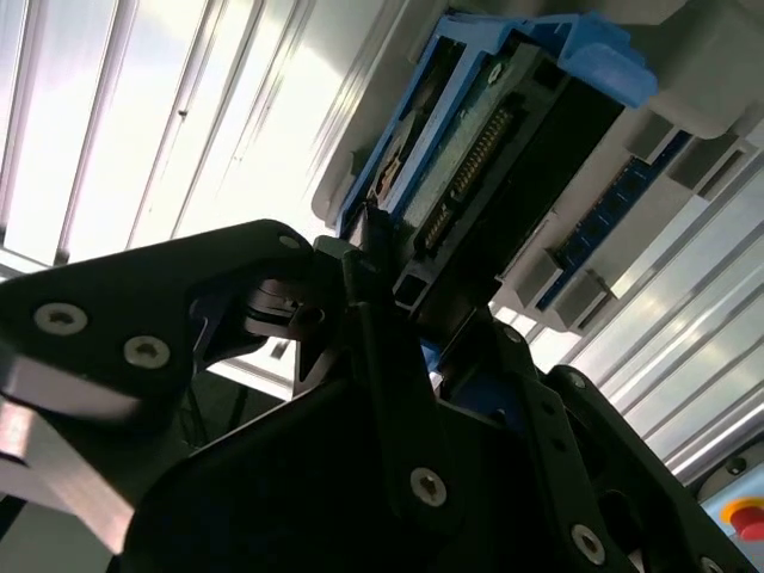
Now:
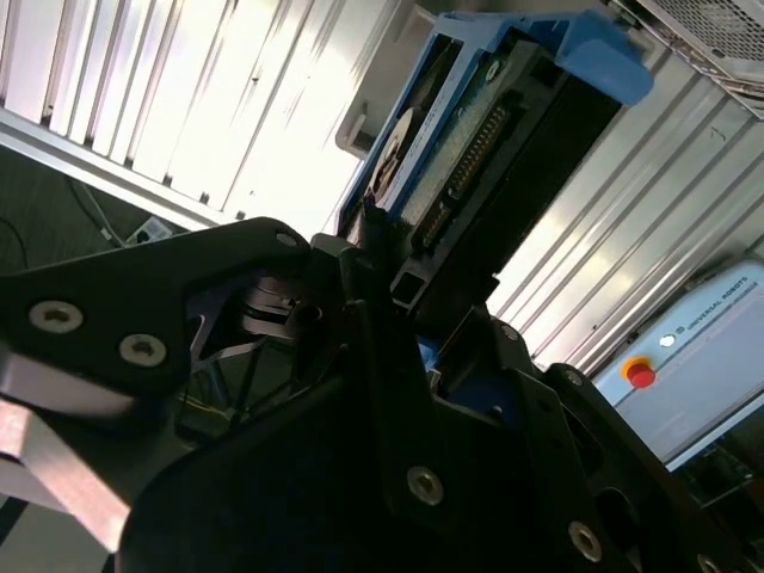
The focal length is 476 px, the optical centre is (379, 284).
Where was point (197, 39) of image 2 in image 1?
[83, 46]
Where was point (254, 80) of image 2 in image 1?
[182, 114]
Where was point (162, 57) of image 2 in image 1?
[30, 75]
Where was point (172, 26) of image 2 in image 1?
[38, 24]
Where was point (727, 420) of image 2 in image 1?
out of view
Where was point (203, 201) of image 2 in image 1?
hidden
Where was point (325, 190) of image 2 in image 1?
hidden
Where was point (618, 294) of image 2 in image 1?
[720, 406]
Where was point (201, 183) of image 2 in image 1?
hidden
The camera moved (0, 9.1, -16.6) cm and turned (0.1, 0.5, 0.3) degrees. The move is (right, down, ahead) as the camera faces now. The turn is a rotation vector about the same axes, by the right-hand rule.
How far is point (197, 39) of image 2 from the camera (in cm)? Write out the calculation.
Match in image 1: (83, 46)
Lens distortion: small
Corrected for the turn = (83, 46) rotated by (-0.1, -0.5, -0.3) degrees = (76, 47)
Parallax in x = 76 - 197 = -121 px
Pixels from centre = 76 - 379 = -303 px
Depth = (focal length × move right - pixels from centre × move ahead) / parallax = (476 × 0 - (-303) × (-16.6)) / (-121) = (0 - 5029.8) / (-121) = -5029.8 / (-121) = 41.6 cm
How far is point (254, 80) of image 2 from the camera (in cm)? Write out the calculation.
Match in image 1: (182, 114)
Lens distortion: small
Corrected for the turn = (182, 114) rotated by (-0.1, -0.5, -0.3) degrees = (176, 115)
Parallax in x = 176 - 254 = -78 px
Pixels from centre = 176 - 379 = -203 px
Depth = (focal length × move right - pixels from centre × move ahead) / parallax = (476 × 0 - (-203) × (-16.6)) / (-78) = (0 - 3369.8) / (-78) = -3369.8 / (-78) = 43.2 cm
